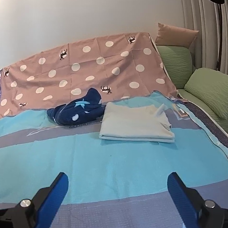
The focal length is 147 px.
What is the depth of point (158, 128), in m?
0.447
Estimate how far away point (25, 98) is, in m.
0.929
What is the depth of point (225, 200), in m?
0.259
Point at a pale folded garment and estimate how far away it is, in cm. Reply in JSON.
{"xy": [136, 125], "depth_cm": 45.5}
